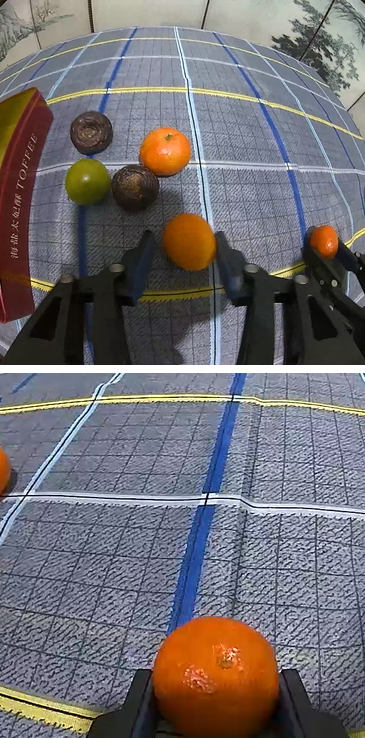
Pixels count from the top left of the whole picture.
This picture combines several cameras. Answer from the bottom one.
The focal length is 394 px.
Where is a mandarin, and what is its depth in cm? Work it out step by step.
Pixel: (216, 678)
Edges: (152, 681), (278, 681)
Apparent size = 278 − 152 = 126 px
Actual size ≈ 3.5 cm
Distance from the camera = focal length × actual size ÷ apparent size = 394 × 3.5 ÷ 126 = 10.9 cm
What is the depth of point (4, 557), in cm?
17.1
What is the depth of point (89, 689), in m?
0.130
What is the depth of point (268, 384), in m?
0.266
